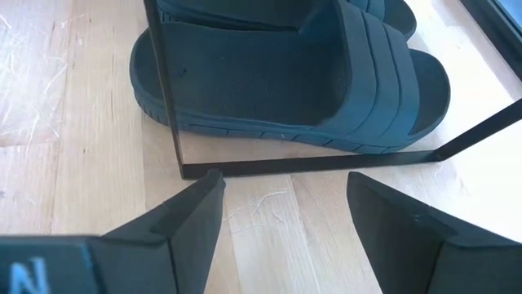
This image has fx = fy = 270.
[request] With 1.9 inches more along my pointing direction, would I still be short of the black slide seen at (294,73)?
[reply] yes
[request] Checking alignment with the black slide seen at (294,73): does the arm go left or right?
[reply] right
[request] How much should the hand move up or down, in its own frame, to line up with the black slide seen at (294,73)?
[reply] up: 1.4 inches
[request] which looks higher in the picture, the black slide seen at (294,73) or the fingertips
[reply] the black slide seen at (294,73)
